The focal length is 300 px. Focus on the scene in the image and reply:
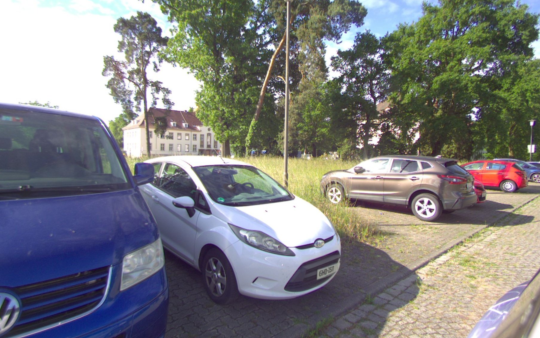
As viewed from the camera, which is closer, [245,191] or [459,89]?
[245,191]

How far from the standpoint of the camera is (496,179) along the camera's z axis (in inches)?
594

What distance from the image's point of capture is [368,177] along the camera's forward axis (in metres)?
8.64

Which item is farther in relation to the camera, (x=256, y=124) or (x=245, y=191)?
(x=256, y=124)

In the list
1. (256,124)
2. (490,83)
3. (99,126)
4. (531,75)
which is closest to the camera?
(99,126)

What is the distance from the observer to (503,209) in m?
9.28

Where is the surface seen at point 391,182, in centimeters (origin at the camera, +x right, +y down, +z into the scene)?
(327, 34, 819)

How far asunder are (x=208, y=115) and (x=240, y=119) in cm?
528

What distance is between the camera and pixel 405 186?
7917mm

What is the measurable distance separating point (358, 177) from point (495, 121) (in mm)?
41215

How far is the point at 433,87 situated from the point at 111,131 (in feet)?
160

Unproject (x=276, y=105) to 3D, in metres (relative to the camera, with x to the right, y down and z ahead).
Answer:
(0.70, -6.40, 31.20)

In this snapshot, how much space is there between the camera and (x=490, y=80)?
4167cm

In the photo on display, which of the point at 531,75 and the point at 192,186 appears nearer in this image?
the point at 192,186

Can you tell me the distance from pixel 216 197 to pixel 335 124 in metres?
42.0

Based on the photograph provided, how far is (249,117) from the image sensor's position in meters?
33.8

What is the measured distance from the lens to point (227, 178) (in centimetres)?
527

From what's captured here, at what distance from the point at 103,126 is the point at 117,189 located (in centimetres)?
88

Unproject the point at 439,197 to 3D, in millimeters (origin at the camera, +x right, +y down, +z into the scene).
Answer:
(4137, 669, 7477)

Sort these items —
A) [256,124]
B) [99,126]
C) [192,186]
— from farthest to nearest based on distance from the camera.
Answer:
[256,124]
[192,186]
[99,126]

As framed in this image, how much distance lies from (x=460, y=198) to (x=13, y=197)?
26.2 feet

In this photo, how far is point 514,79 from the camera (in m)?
41.9

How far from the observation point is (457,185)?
7235mm
